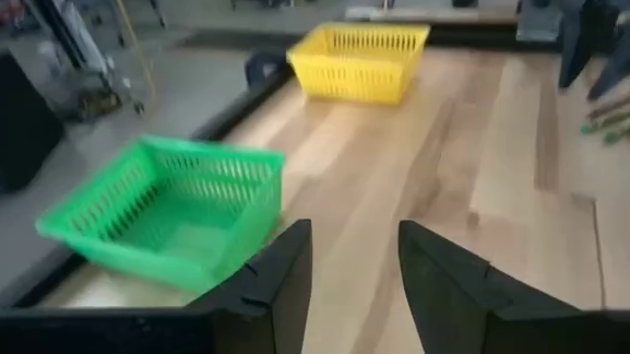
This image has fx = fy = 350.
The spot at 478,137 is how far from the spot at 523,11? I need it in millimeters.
around 317 mm
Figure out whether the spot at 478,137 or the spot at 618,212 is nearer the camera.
the spot at 618,212
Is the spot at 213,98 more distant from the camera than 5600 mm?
no
